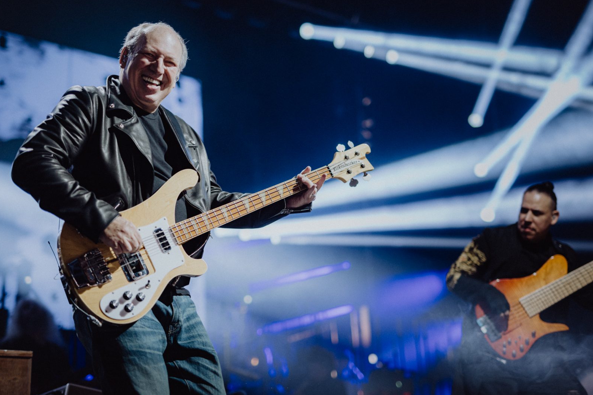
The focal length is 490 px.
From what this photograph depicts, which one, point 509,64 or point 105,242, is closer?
point 105,242

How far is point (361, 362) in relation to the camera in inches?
240

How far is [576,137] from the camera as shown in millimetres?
5081

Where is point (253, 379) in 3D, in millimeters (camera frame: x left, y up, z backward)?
(436, -1853, -4992)

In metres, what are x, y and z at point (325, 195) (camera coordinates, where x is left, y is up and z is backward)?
(-0.38, 0.02, -6.33)

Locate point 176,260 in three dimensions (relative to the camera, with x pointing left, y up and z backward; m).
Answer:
(0.50, -0.26, -2.03)

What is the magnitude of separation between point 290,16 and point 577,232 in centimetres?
415

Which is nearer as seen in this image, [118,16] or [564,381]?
[564,381]

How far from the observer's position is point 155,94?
7.47ft

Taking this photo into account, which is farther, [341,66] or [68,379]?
[341,66]

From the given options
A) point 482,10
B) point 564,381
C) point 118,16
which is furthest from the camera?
point 482,10

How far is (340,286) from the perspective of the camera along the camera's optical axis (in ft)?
20.6

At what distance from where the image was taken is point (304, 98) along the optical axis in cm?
629

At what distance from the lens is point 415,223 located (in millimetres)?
6097

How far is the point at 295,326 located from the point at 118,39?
12.5ft

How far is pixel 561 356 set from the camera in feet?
11.4

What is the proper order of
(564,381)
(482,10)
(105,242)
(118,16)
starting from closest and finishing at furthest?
(105,242) < (564,381) < (118,16) < (482,10)

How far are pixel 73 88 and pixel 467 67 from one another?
16.6 ft

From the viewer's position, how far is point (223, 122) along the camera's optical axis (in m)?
5.79

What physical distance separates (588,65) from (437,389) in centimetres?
383

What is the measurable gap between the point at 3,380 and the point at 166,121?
148cm

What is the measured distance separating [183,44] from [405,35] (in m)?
4.49

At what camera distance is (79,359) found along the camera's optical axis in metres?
4.01
